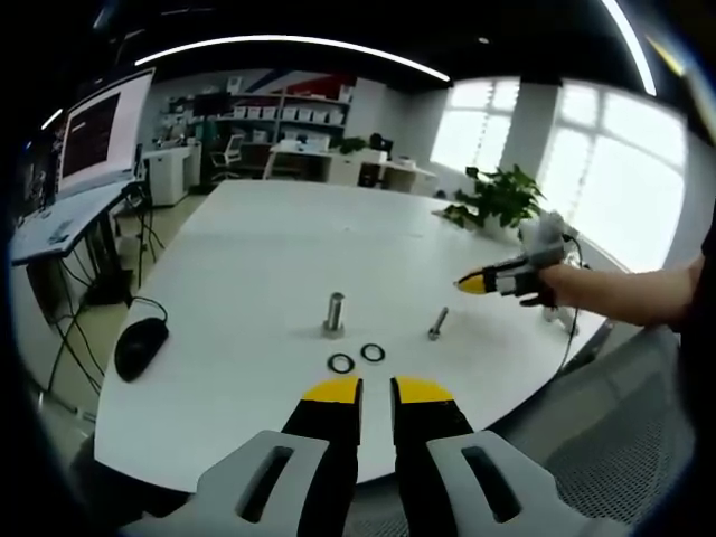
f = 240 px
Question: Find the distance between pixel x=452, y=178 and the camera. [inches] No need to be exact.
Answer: 144 in.

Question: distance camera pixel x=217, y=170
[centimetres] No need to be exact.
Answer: 351 cm.

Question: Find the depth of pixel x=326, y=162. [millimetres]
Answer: 3177 mm.

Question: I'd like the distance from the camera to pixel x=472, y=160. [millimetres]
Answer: 3213 mm.

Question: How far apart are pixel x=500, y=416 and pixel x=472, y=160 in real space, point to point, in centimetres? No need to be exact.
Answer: 383 cm.

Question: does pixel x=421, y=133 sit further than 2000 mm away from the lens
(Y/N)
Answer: Y.

